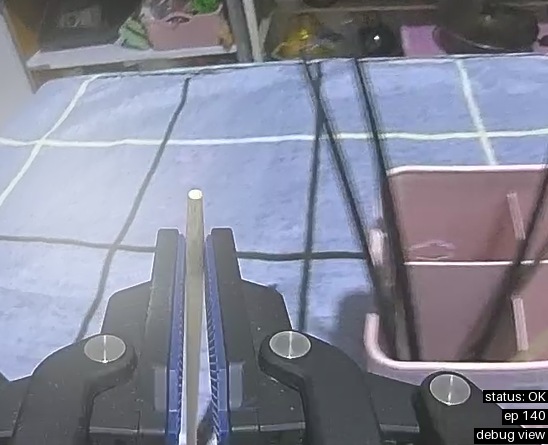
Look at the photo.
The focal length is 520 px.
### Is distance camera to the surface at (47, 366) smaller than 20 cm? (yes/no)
yes

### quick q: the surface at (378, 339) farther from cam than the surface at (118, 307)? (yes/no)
yes

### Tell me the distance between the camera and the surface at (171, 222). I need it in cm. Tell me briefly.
Depth: 44.9 cm.

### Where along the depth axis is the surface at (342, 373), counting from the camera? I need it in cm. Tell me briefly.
It's about 8.0 cm away.

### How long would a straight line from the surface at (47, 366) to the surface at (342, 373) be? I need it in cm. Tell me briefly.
I'd say 4.6 cm.

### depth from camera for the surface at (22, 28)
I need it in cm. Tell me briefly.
Depth: 133.8 cm.

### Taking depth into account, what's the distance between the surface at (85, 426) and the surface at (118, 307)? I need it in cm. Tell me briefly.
About 3.1 cm, straight-line.

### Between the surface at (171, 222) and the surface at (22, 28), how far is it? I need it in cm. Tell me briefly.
Around 124.9 cm, point to point.

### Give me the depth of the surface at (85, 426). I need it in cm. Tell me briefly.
The camera is 6.7 cm from the surface at (85, 426).

